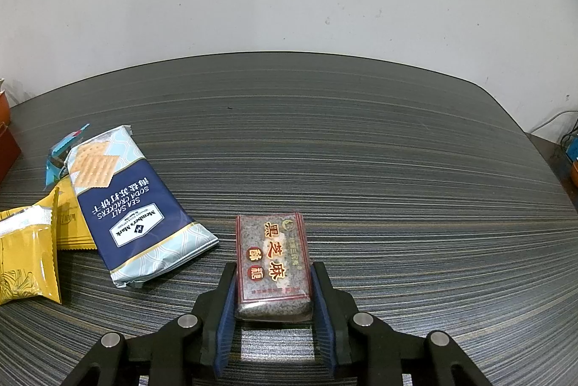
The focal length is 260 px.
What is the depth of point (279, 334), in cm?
11.9
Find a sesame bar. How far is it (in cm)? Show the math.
Position in the image: (273, 260)
Edge pixels: (240, 267), (308, 267)
Apparent span = 308 - 240 = 68 px
True span: about 3.0 cm
Depth = focal length * true span / apparent span = 260 * 3.0 / 68 = 11.5 cm
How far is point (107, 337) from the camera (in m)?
0.064
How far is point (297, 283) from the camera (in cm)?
11.0
